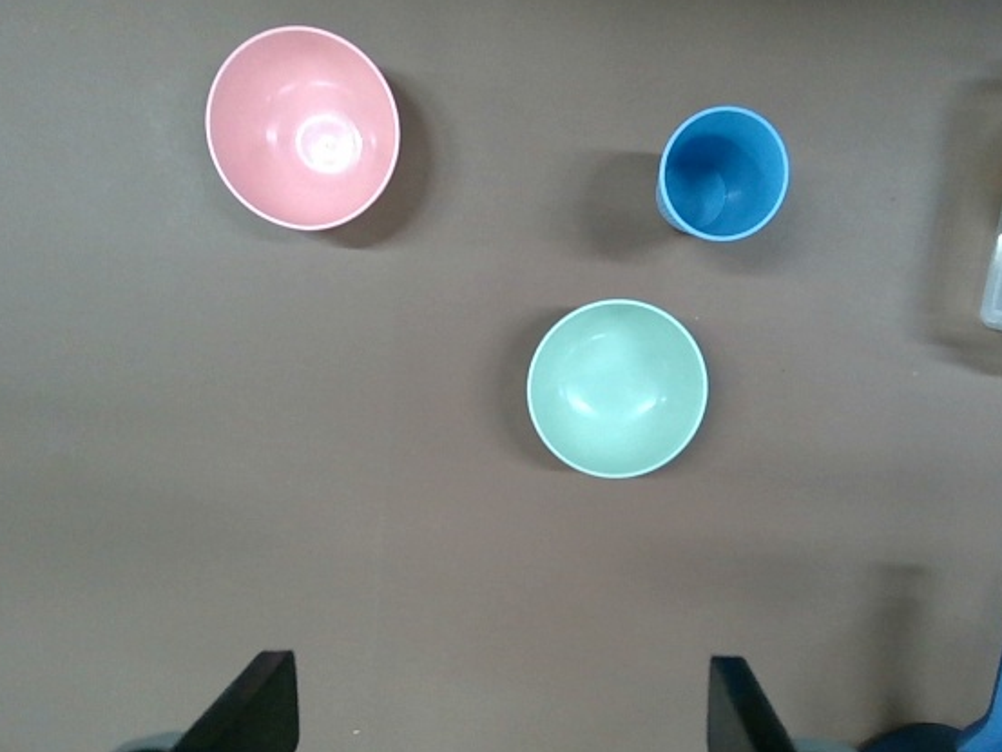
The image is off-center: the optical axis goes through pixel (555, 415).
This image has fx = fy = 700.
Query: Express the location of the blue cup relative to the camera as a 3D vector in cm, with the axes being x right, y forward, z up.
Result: [13.0, 54.8, 17.9]
